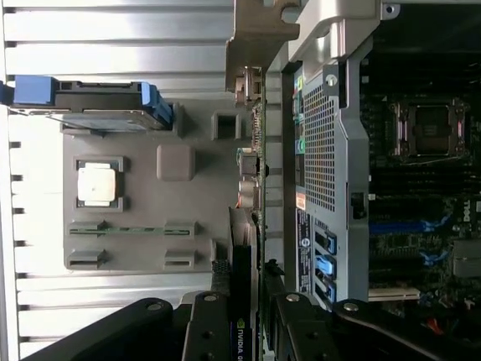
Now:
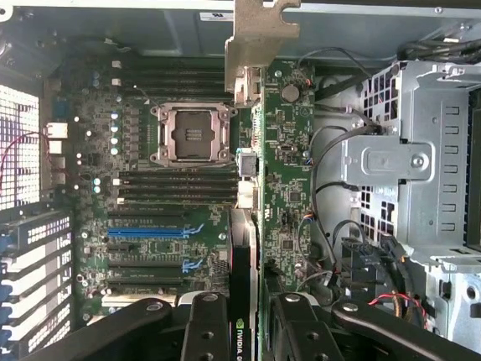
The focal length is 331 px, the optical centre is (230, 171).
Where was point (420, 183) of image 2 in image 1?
out of view
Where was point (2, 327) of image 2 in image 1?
hidden
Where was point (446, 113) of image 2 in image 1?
out of view
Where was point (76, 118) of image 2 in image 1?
hidden
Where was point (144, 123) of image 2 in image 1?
[382, 120]
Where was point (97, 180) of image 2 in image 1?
hidden
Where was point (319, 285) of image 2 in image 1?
out of view
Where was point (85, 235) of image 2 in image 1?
hidden
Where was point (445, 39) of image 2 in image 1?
out of view
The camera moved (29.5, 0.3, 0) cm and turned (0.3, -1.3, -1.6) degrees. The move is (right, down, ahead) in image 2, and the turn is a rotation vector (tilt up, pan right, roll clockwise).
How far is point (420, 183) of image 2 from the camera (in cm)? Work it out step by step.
In image 1: out of view, so can't triangulate
Depth by eye ≈ 32.0 cm
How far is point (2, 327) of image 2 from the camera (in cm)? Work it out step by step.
In image 1: hidden, so can't triangulate
Depth by eye ≈ 28.4 cm
